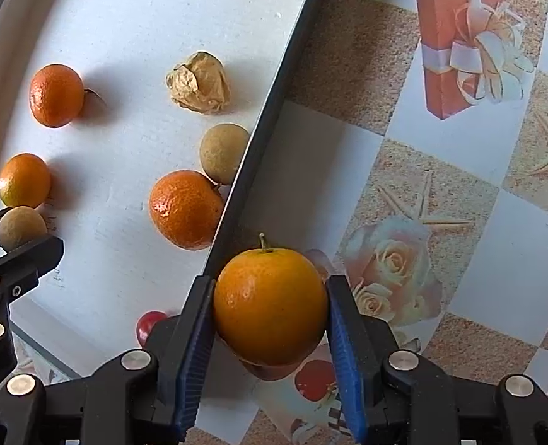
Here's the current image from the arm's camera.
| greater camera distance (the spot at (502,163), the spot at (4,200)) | spot at (4,200) |
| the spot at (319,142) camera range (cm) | 18.4 |
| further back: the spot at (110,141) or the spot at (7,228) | spot at (110,141) |
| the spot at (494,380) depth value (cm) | 17.6 |
